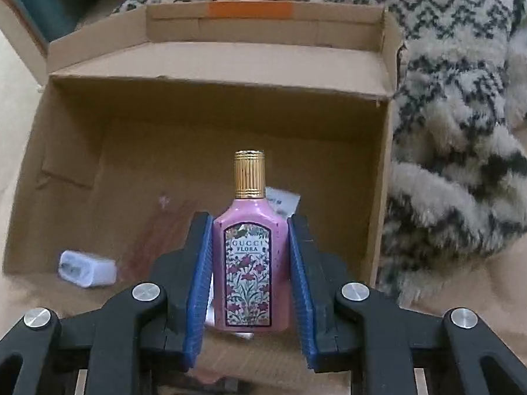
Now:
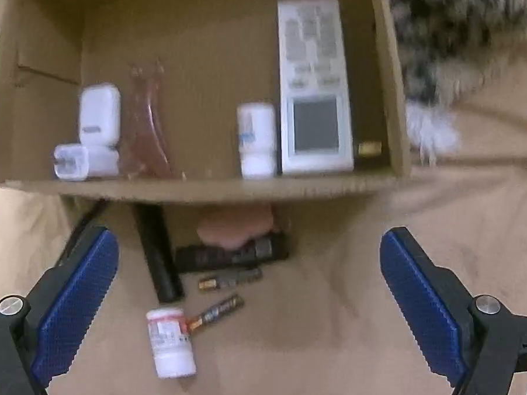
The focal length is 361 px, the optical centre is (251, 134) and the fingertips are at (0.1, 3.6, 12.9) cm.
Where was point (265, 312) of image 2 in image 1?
out of view
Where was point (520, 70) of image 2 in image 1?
[479, 278]
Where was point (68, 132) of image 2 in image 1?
[74, 235]
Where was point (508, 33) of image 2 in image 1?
[476, 255]
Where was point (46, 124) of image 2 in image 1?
[57, 228]
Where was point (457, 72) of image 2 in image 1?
[421, 283]
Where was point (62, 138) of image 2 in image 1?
[70, 243]
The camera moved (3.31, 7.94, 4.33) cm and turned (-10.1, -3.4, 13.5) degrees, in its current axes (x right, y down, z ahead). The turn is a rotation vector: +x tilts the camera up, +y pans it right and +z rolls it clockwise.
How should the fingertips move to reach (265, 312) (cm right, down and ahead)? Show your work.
Match in image 1: out of view, so can't triangulate
Estimated depth ≈ 21.2 cm
Right of the camera ≈ 0.9 cm
Down from the camera ≈ 11.5 cm
From the fingertips = (right, down, depth) − fingertips = (0.9, 11.5, 21.2) − (0.1, 3.6, 12.9) = (0.8, 7.9, 8.3) cm
Is that point where the fingertips would close? no
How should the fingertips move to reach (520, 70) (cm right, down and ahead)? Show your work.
Match in image 1: (479, 278)
Lens distortion: too large to triangulate
Estimated depth ≈ 21.2 cm
Right of the camera ≈ 20.2 cm
Down from the camera ≈ -4.8 cm
From the fingertips = (right, down, depth) − fingertips = (20.2, -4.8, 21.2) − (0.1, 3.6, 12.9) = (20.1, -8.4, 8.3) cm
Is that point where the fingertips would close? no
